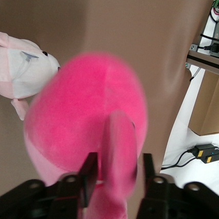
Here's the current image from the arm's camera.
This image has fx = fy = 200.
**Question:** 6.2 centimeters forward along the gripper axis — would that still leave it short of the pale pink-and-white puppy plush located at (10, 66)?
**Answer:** Yes.

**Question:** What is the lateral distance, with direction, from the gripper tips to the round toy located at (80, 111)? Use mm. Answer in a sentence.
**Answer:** Compared with the fingertips, the round toy located at (80, 111) sits off to the side by 39 millimeters left.

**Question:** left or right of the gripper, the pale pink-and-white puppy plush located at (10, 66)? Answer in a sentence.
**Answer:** To grasp the pale pink-and-white puppy plush located at (10, 66), the jaws have to slide left.

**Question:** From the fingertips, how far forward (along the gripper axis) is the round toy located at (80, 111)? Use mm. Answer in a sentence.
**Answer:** The approach-axis offset between the TCP and the round toy located at (80, 111) is 27 millimeters.

